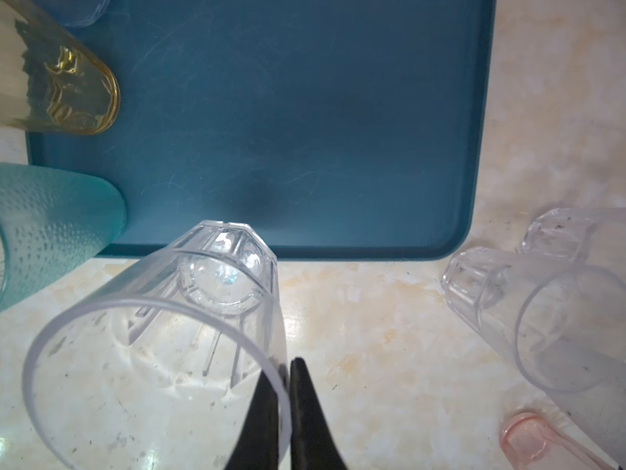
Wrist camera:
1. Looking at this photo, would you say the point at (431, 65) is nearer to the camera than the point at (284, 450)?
nope
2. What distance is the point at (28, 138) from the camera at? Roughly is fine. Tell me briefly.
The depth is 19 centimeters.
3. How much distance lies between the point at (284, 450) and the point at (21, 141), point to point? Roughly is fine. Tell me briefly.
Somewhere around 30 centimeters.
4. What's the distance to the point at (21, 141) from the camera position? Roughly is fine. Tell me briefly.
I'd estimate 20 centimeters.
